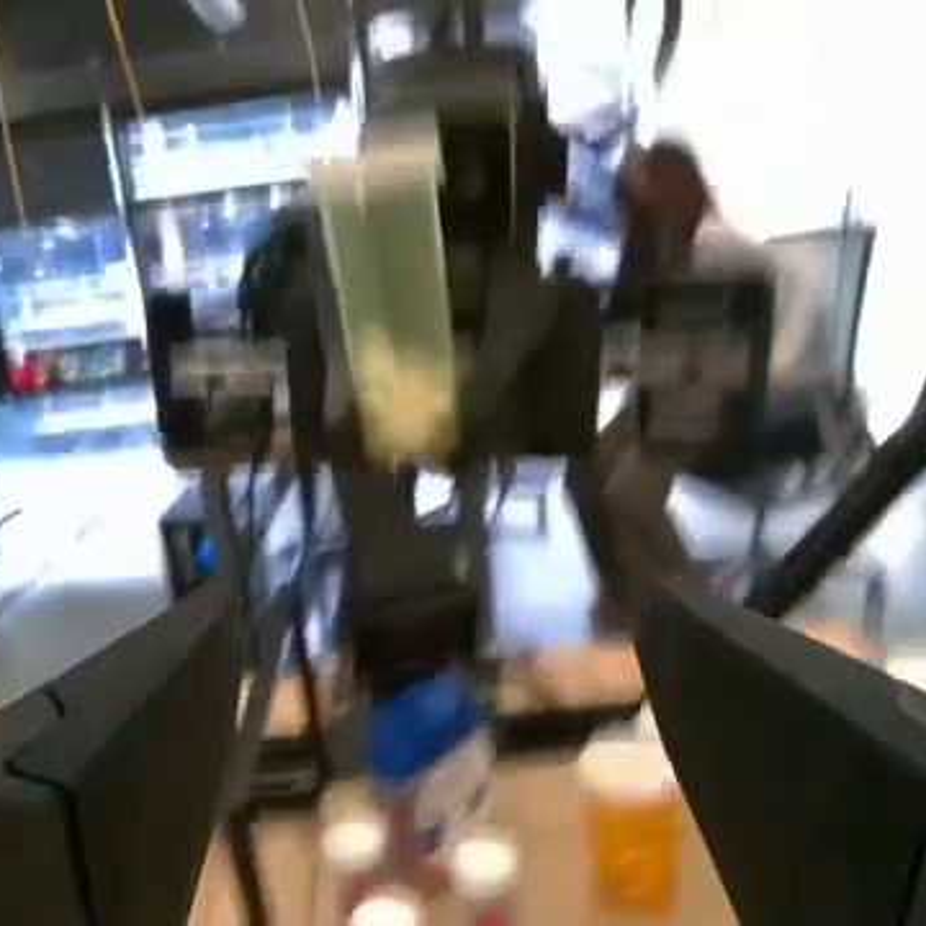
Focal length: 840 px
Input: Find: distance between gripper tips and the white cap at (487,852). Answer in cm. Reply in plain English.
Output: About 26.8 centimeters from the white cap at (487,852).
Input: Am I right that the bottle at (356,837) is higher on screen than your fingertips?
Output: No.
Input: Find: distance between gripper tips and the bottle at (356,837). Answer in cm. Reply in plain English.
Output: About 28.7 centimeters from the bottle at (356,837).
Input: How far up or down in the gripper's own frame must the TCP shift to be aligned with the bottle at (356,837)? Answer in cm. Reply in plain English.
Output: It's 21.6 centimeters down.
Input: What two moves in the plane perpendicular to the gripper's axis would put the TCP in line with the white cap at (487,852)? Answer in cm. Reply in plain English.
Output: You'd move 4.1 centimeters right and 20.5 centimeters down.
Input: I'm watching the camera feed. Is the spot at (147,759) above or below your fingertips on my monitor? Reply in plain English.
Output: The spot at (147,759) appears below the fingertips in the picture.
